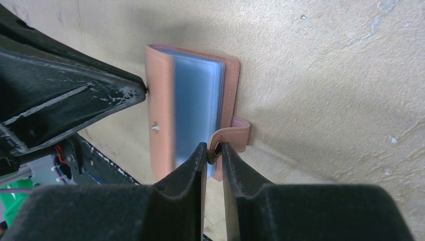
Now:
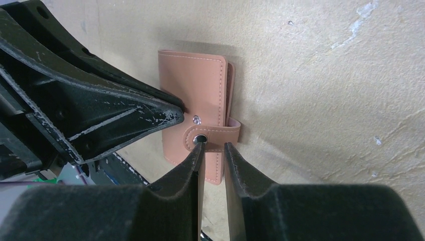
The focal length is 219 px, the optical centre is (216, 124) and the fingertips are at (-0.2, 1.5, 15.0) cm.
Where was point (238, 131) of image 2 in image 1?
[247, 132]
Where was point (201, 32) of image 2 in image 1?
[201, 26]
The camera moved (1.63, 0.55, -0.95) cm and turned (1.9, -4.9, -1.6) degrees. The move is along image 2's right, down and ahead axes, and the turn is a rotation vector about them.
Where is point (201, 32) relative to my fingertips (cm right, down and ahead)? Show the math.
Same point in image 1: (201, 26)
Lens distortion: small
Corrected for the turn = (201, 26) rotated by (-1.9, 4.9, 1.6) degrees = (222, 35)
Parallax in x = 222 - 201 = 21 px
Pixels from centre = 222 - 216 = 6 px
Depth = (focal length * move right - pixels from centre * move ahead) / parallax = (219 * 1.63 - 6 * (-0.95)) / 21 = (356.97 - (-5.7)) / 21 = 362.67 / 21 = 17.3 cm
Right of the camera = (x - centre x) * depth / focal length = (201 - 216) * 17.3 / 219 = -1.2 cm
Down from the camera = (y - centre y) * depth / focal length = (32 - 124) * 17.3 / 219 = -7.3 cm
From the fingertips = (right, down, depth) - fingertips = (-1.2, -7.3, 17.3) - (-0.2, 1.5, 15.0) = (-1.0, -8.8, 2.3) cm
Would the fingertips close on that exact spot? no
